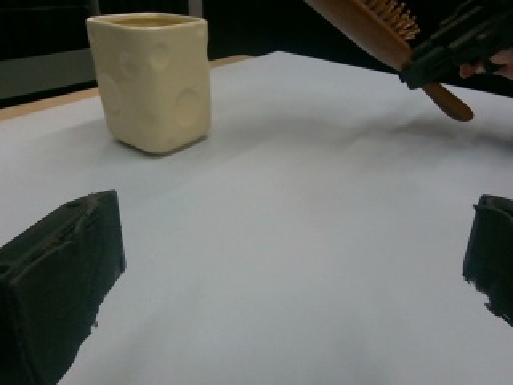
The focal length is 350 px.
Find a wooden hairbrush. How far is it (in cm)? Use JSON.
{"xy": [375, 21], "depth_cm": 29.9}
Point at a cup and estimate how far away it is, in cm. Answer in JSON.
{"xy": [149, 45], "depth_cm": 26.6}
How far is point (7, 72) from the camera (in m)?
1.465
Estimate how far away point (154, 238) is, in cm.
23.0
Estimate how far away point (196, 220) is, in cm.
24.9
